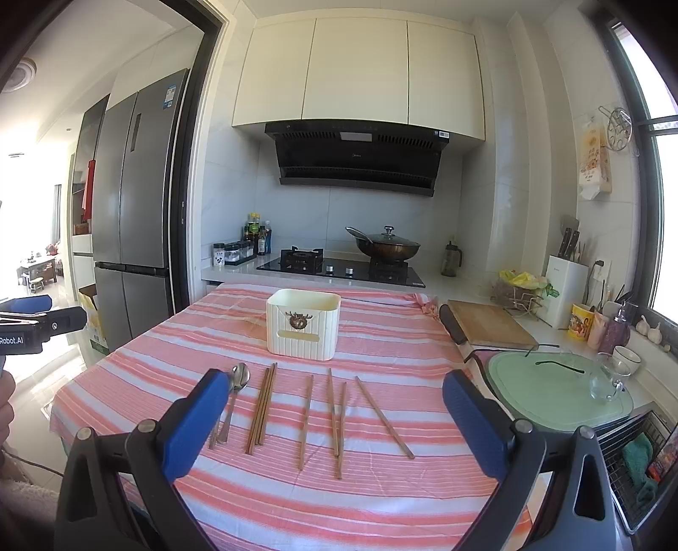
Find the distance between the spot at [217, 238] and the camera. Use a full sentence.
The estimated depth of the spot at [217, 238] from the camera is 119.5 centimetres.
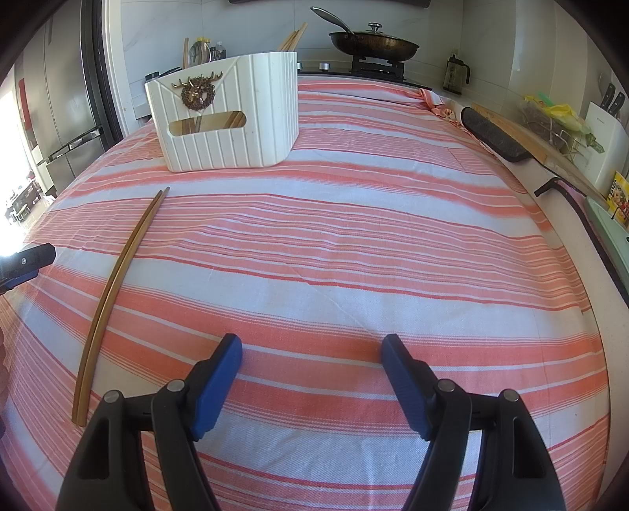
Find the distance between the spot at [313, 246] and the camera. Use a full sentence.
The estimated depth of the spot at [313, 246] from the camera is 16.3 centimetres.
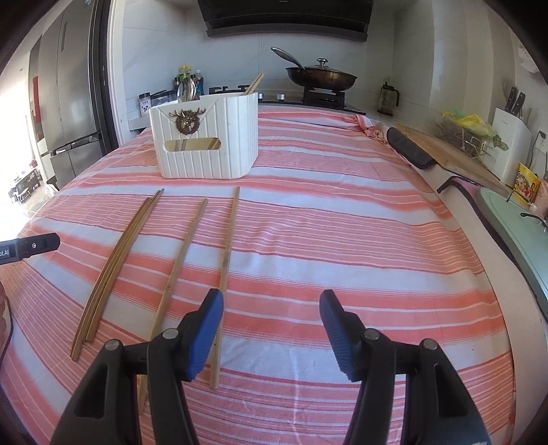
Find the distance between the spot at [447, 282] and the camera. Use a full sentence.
The estimated depth of the spot at [447, 282] from the camera is 15.9 centimetres.
